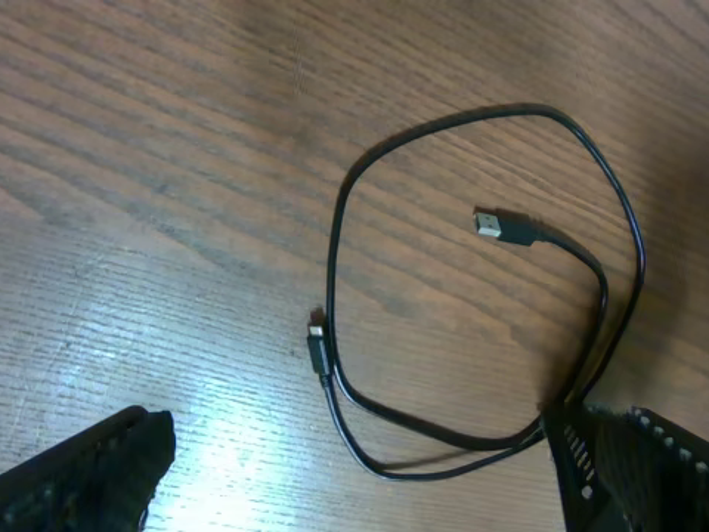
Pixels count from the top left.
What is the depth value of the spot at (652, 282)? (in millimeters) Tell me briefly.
Relative to the camera, the spot at (652, 282) sits at a depth of 290 millimeters.
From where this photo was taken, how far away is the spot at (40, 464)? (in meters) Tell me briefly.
The spot at (40, 464) sits 0.072 meters from the camera.
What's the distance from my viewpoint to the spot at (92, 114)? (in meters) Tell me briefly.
The range from the camera to the spot at (92, 114) is 0.212 meters.
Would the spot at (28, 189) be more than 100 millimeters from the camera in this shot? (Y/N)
Y
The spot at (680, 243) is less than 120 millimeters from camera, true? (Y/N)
N
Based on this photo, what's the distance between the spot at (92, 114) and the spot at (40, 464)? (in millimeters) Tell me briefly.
The real-world distance between the spot at (92, 114) and the spot at (40, 464) is approximately 181 millimeters.
